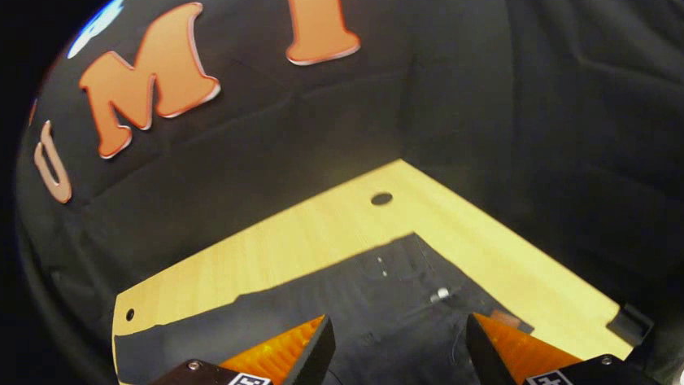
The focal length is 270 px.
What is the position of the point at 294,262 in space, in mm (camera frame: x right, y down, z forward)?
(-105, 163, 528)

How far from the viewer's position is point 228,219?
0.661 m

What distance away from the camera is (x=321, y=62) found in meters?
0.514

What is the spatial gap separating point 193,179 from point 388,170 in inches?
21.10

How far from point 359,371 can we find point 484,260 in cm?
29.1

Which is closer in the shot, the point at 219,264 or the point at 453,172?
the point at 219,264

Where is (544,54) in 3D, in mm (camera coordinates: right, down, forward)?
(536, -474, 475)

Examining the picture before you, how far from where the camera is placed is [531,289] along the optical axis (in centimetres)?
30.1

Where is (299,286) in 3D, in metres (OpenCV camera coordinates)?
(-0.084, 0.194, 0.452)

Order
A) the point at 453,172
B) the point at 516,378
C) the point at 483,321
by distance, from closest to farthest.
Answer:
1. the point at 516,378
2. the point at 483,321
3. the point at 453,172

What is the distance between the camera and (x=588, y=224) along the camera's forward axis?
1.891 ft

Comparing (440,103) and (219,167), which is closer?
(219,167)

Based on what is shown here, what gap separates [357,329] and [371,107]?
1.801ft

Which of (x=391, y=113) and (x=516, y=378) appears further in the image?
(x=391, y=113)

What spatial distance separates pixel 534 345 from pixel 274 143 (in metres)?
0.613

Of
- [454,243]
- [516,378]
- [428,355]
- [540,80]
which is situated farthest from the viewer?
[540,80]

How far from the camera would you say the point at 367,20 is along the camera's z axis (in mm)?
473

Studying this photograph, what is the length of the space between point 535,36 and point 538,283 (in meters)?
0.738

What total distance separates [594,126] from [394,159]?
0.623 meters

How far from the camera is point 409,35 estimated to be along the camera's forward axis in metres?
0.518

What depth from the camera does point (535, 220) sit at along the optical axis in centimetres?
76.2

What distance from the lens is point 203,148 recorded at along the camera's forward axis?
539 millimetres

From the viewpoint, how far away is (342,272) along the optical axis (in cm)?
45.2
